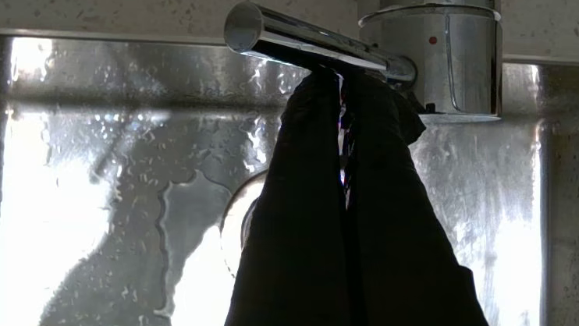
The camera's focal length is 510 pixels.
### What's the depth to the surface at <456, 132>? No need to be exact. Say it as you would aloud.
forty-six centimetres

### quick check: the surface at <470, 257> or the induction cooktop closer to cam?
induction cooktop not found

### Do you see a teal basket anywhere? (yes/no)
no

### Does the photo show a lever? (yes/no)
yes

